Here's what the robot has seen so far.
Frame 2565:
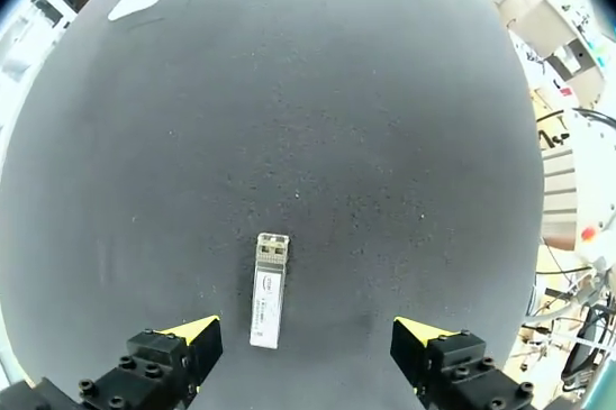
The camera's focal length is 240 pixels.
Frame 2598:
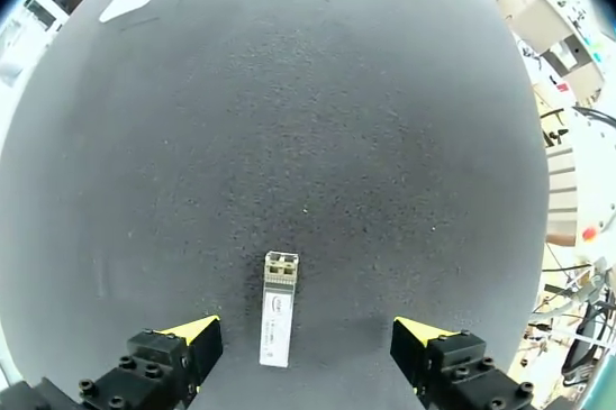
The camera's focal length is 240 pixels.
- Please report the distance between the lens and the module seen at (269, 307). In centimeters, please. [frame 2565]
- roughly 10.6 centimetres
